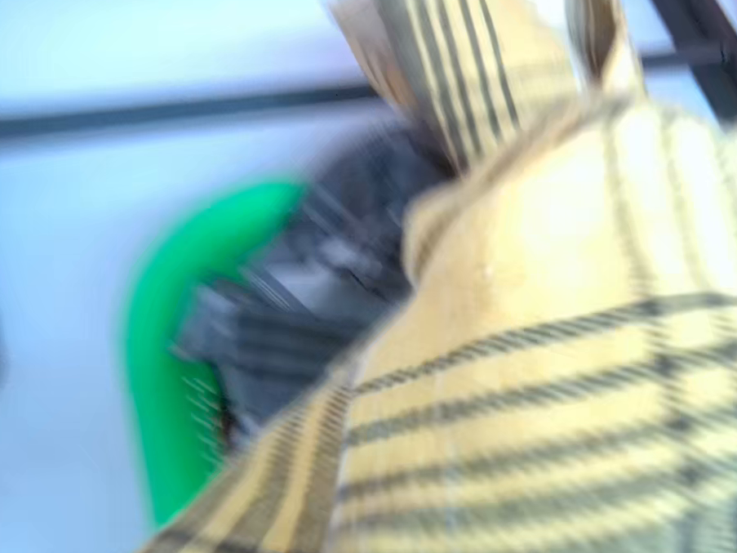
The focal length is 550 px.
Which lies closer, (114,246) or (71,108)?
(114,246)

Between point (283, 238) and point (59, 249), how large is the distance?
0.168 m

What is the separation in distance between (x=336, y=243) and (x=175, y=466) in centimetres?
9.4

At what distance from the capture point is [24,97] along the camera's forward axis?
0.391 meters

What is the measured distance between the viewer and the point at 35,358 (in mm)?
323

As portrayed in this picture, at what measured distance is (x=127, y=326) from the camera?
0.240 metres

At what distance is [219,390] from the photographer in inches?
8.95

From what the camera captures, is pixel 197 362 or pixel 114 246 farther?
pixel 114 246

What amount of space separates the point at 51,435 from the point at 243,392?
0.150m

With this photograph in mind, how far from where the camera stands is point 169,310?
24.2 centimetres

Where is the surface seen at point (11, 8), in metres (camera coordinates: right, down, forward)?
(-0.197, -0.142, 0.417)

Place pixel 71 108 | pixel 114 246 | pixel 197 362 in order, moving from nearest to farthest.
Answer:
pixel 197 362
pixel 114 246
pixel 71 108

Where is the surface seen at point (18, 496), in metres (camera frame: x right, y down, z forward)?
(-0.152, 0.096, 0.294)

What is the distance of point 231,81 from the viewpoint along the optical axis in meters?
0.409

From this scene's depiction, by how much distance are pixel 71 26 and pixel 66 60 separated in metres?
0.025

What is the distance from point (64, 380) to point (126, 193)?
0.340 ft

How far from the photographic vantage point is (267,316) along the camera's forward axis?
0.685ft

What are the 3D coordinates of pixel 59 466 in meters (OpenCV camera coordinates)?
(-0.138, 0.086, 0.300)

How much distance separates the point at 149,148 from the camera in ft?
1.245

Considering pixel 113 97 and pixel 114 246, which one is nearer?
pixel 114 246

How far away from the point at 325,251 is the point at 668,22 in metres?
0.449

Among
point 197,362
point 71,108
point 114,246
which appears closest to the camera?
point 197,362

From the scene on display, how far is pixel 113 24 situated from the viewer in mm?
420
